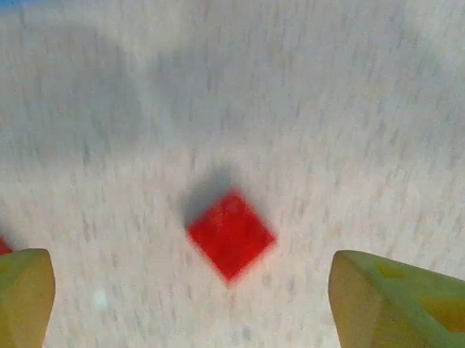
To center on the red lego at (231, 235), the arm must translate right.
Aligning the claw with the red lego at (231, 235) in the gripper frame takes 2.0 cm to the right and 6.1 cm down.
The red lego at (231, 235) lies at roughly 19.1 cm from the camera.
